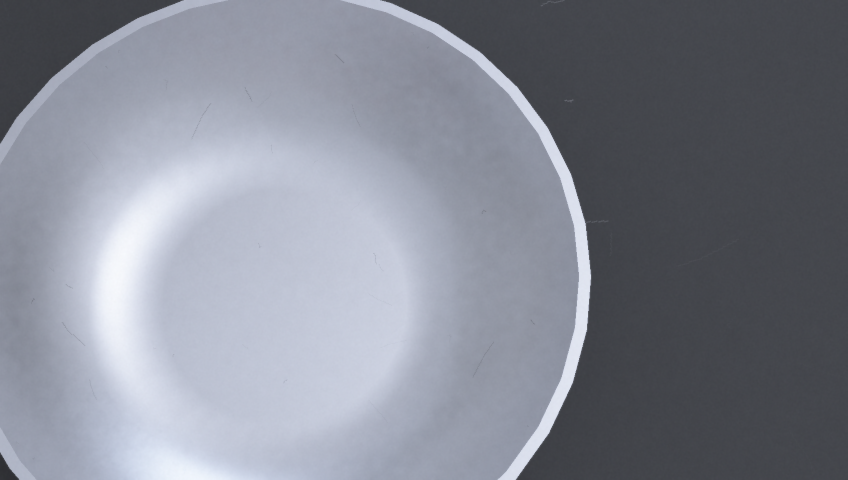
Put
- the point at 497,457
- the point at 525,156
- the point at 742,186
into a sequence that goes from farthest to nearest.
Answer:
1. the point at 742,186
2. the point at 525,156
3. the point at 497,457

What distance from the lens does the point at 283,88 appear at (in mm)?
422

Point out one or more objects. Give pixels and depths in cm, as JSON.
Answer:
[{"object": "bowl", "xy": [284, 254], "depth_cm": 41.7}]

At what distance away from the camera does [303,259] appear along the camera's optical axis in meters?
0.417

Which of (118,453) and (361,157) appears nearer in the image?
(118,453)

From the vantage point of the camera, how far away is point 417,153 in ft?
1.377

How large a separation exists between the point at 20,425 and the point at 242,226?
0.273 feet

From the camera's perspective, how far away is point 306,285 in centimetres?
41.5

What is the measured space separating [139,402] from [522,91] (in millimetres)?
141

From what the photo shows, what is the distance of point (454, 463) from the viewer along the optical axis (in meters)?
0.385

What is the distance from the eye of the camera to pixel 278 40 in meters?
0.416

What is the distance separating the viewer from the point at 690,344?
1.356ft

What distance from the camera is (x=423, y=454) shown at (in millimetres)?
392

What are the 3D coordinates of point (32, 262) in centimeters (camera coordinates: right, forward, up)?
(-10.5, 40.1, -0.6)

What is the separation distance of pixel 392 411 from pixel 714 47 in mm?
144

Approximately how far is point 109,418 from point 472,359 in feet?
0.320

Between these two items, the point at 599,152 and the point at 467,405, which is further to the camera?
the point at 599,152

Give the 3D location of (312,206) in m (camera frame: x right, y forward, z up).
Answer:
(-0.031, 0.422, 0.009)
